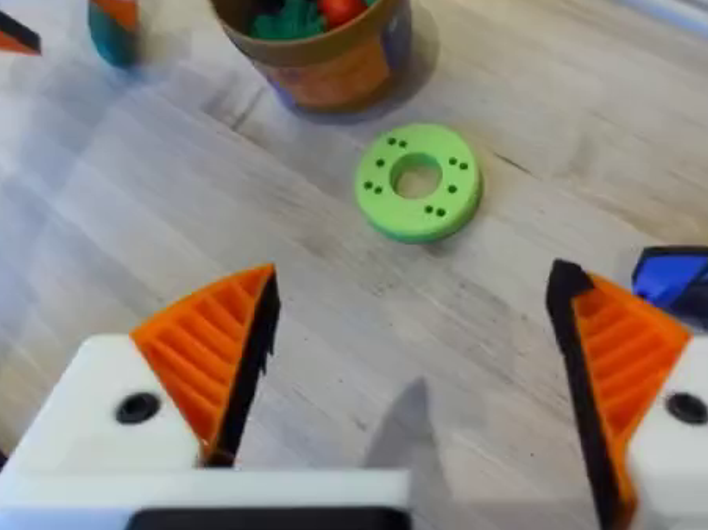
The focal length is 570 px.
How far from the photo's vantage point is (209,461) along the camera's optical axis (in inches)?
5.88

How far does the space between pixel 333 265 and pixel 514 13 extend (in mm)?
252

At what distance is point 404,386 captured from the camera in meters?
0.374

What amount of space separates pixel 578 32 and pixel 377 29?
169 millimetres

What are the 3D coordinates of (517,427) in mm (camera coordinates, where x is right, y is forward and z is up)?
(100, 348, -100)

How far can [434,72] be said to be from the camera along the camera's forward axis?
0.450m

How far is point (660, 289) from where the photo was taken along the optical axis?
0.324 meters

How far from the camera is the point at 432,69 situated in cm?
45.1

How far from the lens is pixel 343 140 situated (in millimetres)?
449

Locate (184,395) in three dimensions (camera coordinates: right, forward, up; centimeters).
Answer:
(-4.6, 16.4, -3.6)

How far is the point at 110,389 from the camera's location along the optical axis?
160mm

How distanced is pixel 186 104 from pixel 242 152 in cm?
7.8

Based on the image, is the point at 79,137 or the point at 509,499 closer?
the point at 509,499

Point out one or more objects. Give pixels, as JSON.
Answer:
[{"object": "green ring disc", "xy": [418, 181]}]

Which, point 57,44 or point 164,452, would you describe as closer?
point 164,452

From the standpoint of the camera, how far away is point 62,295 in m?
0.464

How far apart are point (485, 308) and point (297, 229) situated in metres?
0.151

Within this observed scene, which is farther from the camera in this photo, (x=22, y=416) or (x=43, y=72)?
(x=43, y=72)
